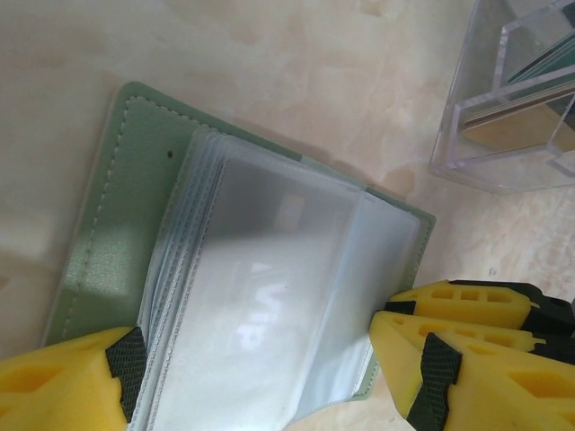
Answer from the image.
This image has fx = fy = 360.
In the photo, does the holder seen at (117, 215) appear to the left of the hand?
yes
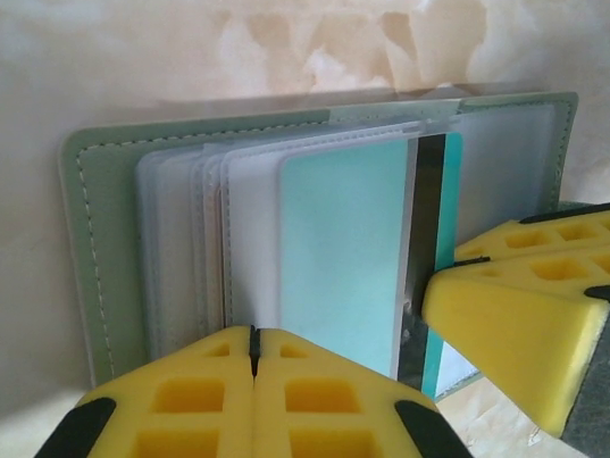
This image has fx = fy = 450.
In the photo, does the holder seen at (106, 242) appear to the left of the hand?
yes
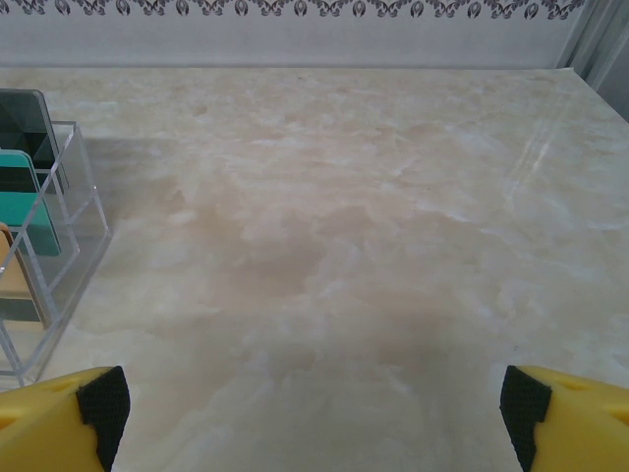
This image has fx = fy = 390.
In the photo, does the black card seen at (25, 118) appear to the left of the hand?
yes
